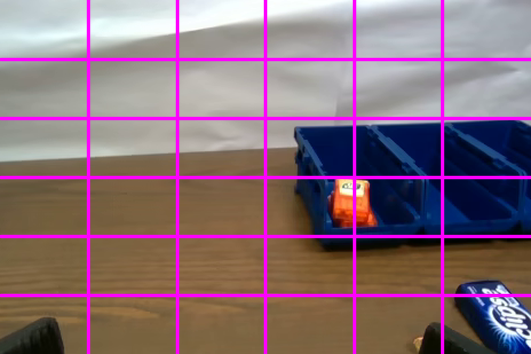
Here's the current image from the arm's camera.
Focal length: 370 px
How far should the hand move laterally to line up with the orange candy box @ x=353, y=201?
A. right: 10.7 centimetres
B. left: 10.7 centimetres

A

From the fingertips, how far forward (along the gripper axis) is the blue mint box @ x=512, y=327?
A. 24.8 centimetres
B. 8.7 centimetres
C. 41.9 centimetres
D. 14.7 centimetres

D

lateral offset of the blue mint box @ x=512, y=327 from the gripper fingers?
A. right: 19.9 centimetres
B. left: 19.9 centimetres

A

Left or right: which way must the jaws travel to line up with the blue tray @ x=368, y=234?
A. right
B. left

A

